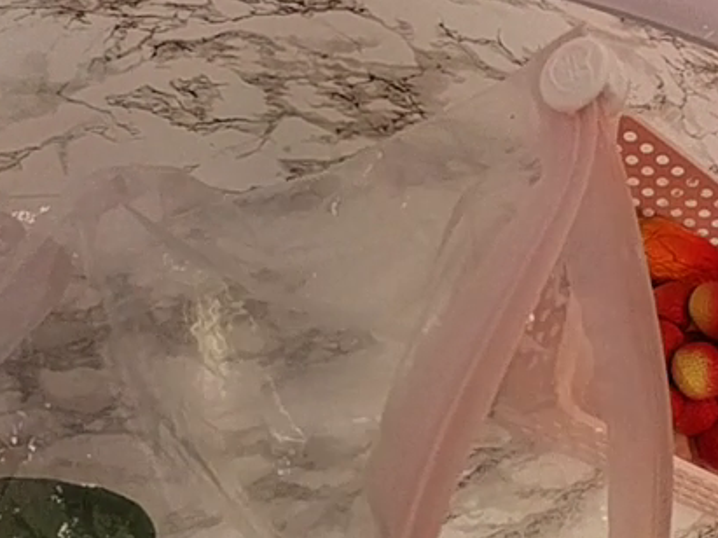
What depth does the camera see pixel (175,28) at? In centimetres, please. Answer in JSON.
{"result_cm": 36.1}

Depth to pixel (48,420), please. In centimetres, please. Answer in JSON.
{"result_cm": 25.7}

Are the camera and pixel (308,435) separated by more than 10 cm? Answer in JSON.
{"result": true}

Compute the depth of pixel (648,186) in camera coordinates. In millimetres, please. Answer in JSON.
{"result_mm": 382}

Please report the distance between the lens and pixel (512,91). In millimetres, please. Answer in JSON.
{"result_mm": 425}

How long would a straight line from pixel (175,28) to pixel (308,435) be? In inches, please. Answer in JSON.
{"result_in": 10.7}

